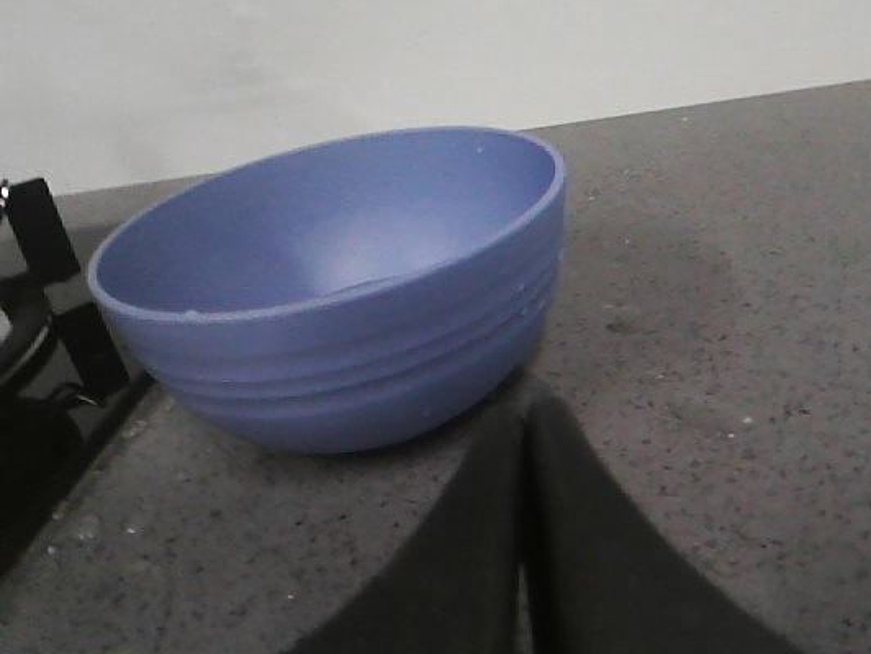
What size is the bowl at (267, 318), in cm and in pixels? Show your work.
Actual span ≈ 12.0 cm
Edges: (126, 343), (560, 250)
Apparent span = √((560 - 126)² + (343 - 250)²) = 444 px
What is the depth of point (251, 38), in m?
0.550
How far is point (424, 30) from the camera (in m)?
0.552
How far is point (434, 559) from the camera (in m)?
0.075
